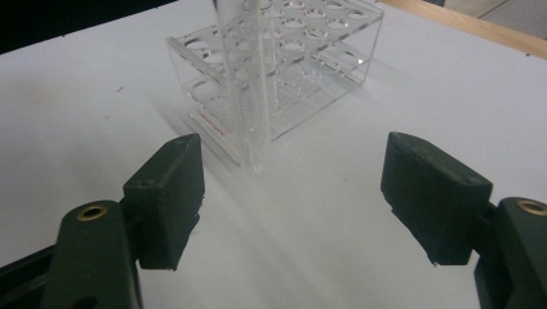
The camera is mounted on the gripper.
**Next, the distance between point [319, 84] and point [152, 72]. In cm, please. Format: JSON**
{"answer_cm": 17.8}

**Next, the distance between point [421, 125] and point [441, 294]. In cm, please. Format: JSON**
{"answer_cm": 13.9}

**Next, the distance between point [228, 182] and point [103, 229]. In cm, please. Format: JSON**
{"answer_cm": 14.6}

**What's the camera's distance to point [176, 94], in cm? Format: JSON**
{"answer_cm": 27.3}

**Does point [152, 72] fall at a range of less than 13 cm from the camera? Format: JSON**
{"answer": false}

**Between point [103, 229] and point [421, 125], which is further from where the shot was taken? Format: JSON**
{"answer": "point [421, 125]"}

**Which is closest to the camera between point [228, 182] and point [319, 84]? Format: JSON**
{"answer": "point [228, 182]"}

